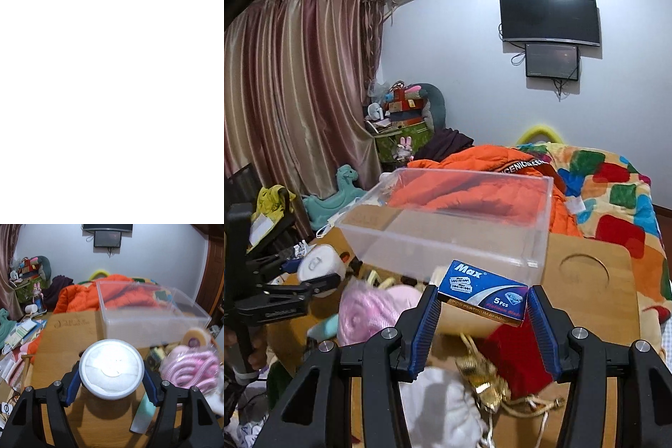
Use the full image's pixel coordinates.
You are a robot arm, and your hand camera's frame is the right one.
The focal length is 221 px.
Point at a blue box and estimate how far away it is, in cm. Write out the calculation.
Location: (484, 297)
Endpoints: (442, 278), (525, 308)
Apparent span = √((525 - 442)² + (308 - 278)²) = 88 px
Physical span ≈ 4.8 cm
Distance = focal length × physical span / apparent span = 221 × 4.8 / 88 = 12.1 cm
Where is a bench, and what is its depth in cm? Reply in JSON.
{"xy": [599, 306], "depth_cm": 21.8}
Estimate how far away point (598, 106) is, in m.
1.255
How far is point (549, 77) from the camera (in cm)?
123.0
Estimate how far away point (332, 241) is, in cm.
33.2
